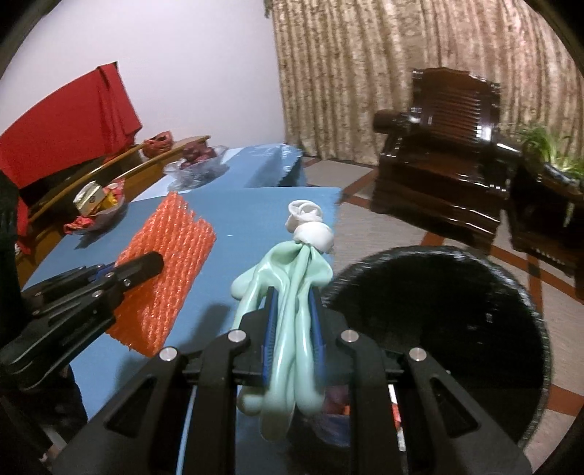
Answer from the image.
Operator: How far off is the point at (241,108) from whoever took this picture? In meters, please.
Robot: Roughly 1.940 m
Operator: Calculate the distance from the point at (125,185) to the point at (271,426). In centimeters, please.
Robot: Roughly 153.0 cm
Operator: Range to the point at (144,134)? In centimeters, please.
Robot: Roughly 133.8 cm
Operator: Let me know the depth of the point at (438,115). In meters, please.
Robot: Roughly 1.160 m
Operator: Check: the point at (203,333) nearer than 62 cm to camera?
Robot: Yes
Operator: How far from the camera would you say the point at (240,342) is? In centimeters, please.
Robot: Roughly 7.4 cm
